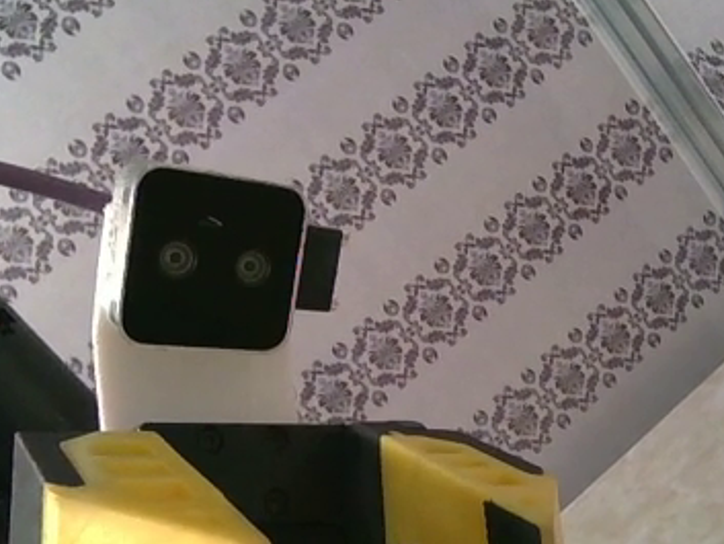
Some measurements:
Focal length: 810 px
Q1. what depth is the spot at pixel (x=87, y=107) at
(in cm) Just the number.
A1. 68.8

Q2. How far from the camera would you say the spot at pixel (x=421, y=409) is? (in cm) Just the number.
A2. 72.9

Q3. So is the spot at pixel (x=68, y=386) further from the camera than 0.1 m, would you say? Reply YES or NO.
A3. YES.

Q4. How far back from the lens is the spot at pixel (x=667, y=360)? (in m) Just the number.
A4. 0.767

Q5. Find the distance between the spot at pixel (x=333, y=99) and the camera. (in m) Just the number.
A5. 0.719

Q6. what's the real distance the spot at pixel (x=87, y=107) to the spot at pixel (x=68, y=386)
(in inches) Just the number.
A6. 19.0

